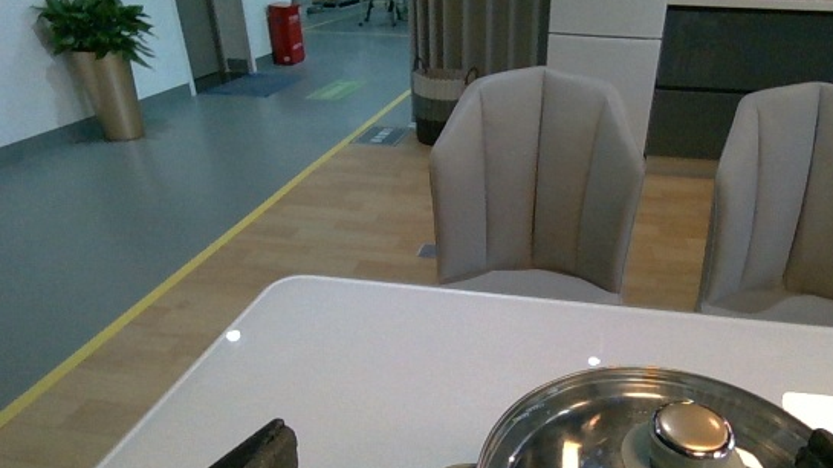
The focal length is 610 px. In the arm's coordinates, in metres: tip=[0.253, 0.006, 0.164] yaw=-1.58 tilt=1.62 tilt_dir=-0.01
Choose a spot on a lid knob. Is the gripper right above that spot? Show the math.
Lid knob: at (691, 438)
Going straight down, the gripper lands: below the image
Gap right in the image ≈ 0.103 m
Gap up in the image ≈ 0.176 m
Image right, in the arm's axes = (cos(yaw), sin(yaw)) = (cos(-1.58), sin(-1.58)) = (-0.009, -1.000)
Image up, in the arm's axes = (-sin(yaw), cos(yaw)) = (1.000, -0.009)
Move = gap right * image right + gap up * image up = 0.103 * (-0.009, -1.000) + 0.176 * (1.000, -0.009) = (0.175, -0.105) m
Goal = tip + move = (0.253, 0.006) + (0.175, -0.105) = (0.428, -0.099) m
Length of the move = sqrt(0.175^2 + (-0.105)^2) = 0.204 m
Lined up (within 0.02 m)? 0.204 >= 0.02, so no
